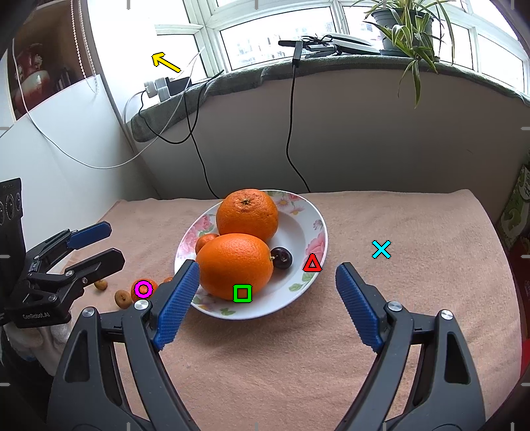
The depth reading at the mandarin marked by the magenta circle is 0.200m.
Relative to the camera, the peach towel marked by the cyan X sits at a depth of 0.198m.
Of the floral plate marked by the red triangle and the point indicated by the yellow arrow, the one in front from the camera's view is the floral plate marked by the red triangle.
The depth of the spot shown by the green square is 0.166m.
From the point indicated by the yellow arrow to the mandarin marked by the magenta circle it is 0.790m.
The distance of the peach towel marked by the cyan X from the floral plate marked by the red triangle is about 0.086m.
